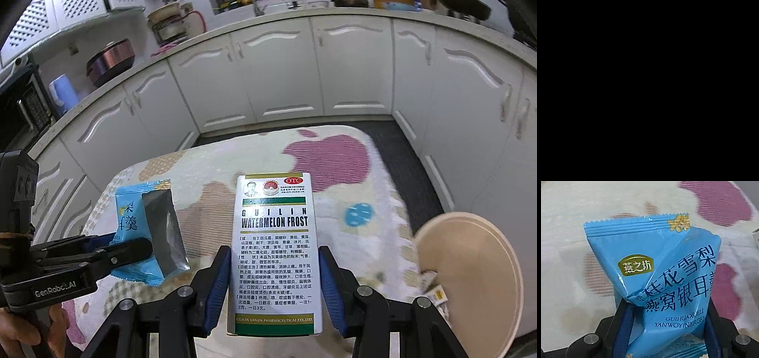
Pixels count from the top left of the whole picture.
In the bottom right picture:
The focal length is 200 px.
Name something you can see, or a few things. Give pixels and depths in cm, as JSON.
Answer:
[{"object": "blue snack wrapper", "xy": [662, 276], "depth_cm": 10.2}]

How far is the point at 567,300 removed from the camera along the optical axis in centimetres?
17.8

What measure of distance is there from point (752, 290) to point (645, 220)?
0.18 meters

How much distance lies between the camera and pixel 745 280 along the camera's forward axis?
22.9 centimetres

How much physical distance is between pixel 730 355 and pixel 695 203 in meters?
0.25

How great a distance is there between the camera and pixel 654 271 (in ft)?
0.34

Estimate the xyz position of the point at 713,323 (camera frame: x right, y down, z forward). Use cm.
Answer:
(3.0, 2.7, 9.1)

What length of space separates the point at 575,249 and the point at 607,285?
0.05 meters

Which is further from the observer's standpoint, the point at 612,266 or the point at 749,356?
the point at 612,266

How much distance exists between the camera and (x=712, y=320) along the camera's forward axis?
9.3 cm

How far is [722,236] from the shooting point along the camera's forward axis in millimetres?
257

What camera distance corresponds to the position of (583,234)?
0.21 meters

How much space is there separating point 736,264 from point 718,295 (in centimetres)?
5.5

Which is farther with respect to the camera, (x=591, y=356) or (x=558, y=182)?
(x=558, y=182)

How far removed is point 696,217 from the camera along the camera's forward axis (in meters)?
0.27

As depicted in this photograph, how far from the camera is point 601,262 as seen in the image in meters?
0.10

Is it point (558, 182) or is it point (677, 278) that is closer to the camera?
point (677, 278)

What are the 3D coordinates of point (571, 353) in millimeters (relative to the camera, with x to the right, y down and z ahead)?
(-31, 34, 71)
